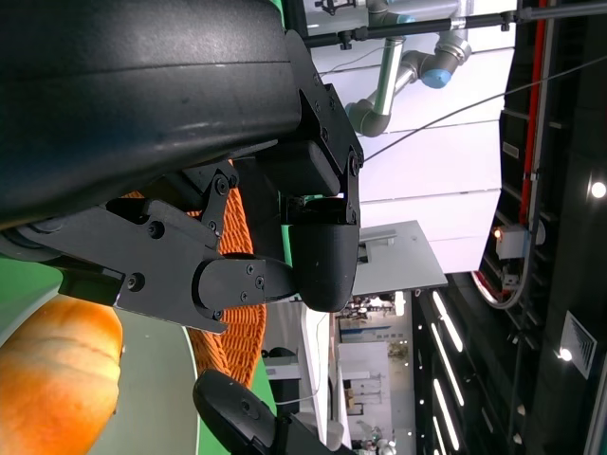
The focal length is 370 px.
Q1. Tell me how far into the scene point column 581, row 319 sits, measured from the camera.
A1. 363.9 cm

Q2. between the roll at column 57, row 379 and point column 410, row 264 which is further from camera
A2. point column 410, row 264

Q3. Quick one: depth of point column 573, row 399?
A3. 400.7 cm

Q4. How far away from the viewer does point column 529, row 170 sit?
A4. 415.9 cm

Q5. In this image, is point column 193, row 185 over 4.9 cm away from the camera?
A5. yes

